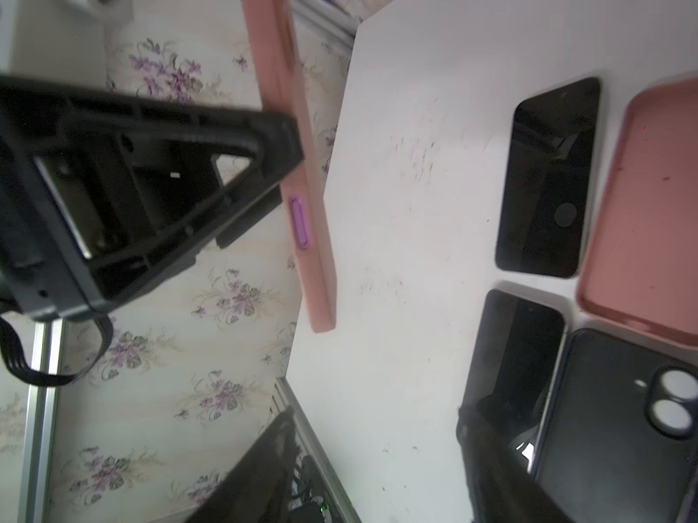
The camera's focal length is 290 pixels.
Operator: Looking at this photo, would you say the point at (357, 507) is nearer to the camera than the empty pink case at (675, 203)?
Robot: nope
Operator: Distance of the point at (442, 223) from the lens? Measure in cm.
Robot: 34 cm
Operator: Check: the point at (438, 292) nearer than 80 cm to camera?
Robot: yep
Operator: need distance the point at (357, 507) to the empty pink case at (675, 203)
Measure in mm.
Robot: 468 mm
